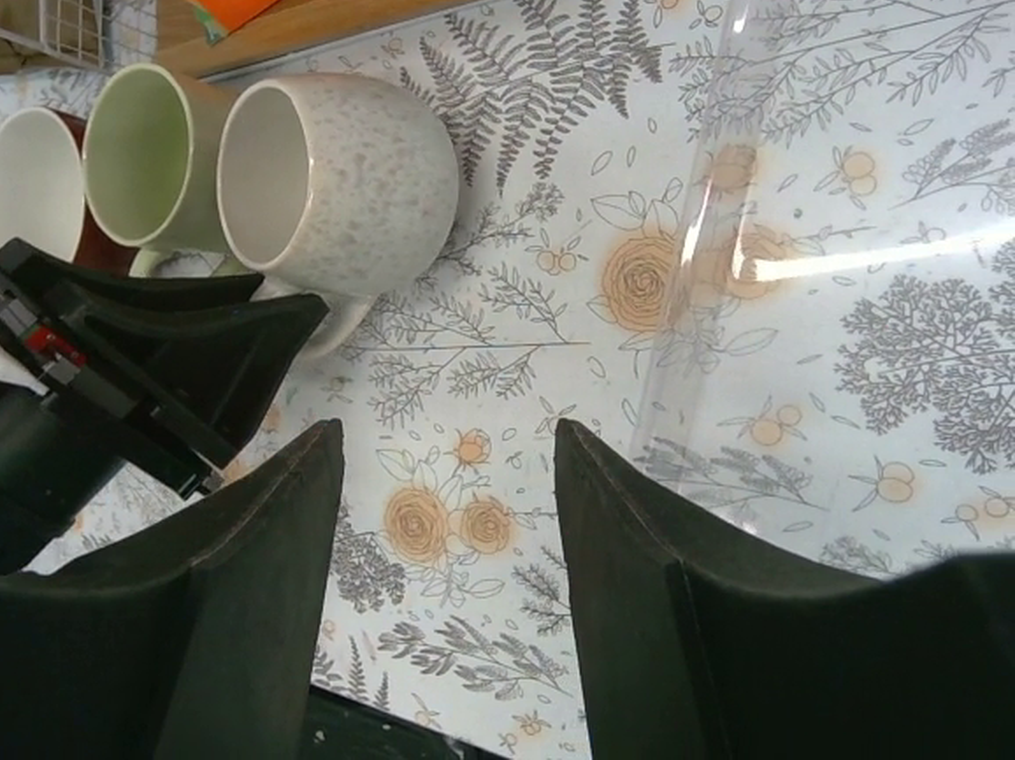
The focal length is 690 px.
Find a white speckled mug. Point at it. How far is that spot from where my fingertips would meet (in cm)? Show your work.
Where the fingertips would meet: pixel (447, 435), depth ≈ 14.9 cm
White speckled mug: pixel (338, 164), depth ≈ 25.7 cm
Forward = object depth - fingertip depth = 25.7 - 14.9 = 10.8 cm
Right of the fingertips ≈ -4.2 cm
Down from the fingertips ≈ -8.7 cm
Total distance = sqrt(forward^2 + right^2 + down^2) = sqrt(10.8^2 + (-4.2)^2 + (-8.7)^2) = 14.5 cm
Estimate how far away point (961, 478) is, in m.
0.241
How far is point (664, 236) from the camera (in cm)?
29.1
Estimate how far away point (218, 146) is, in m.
0.321
